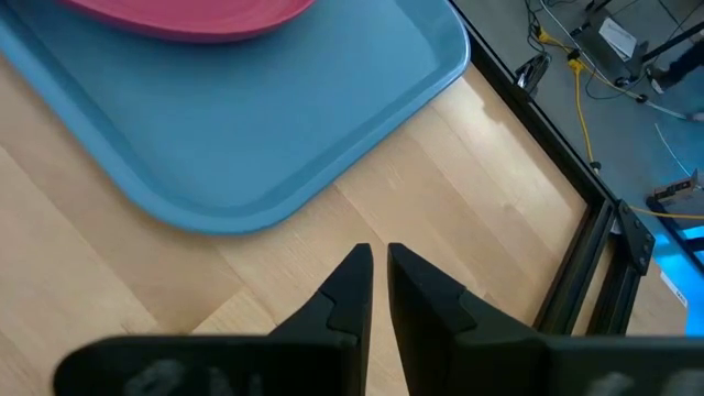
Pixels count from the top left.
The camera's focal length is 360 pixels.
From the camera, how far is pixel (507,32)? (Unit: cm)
~203.0 cm
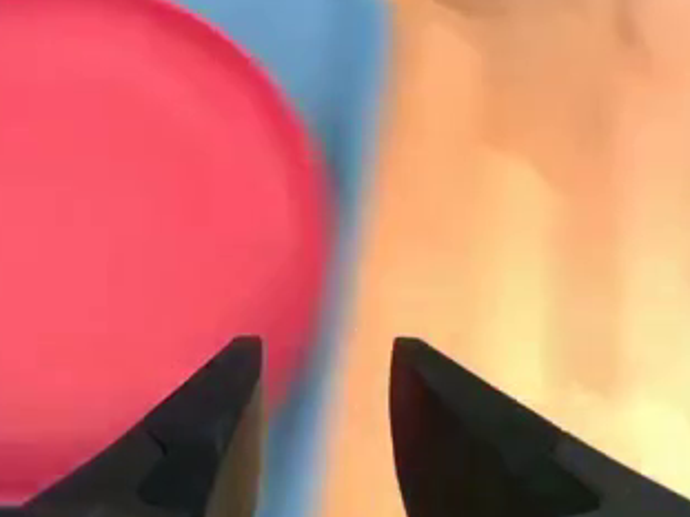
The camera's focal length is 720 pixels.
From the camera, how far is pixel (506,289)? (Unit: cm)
~40.6 cm
